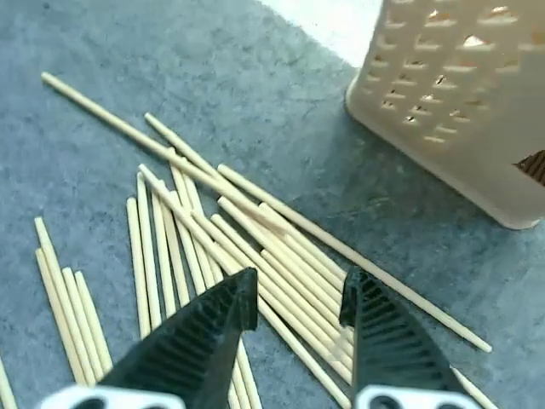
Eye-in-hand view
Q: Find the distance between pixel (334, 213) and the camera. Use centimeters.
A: 24.0 centimeters
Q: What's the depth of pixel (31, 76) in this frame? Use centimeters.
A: 25.6 centimeters
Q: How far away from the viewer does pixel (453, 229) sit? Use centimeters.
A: 23.9 centimeters
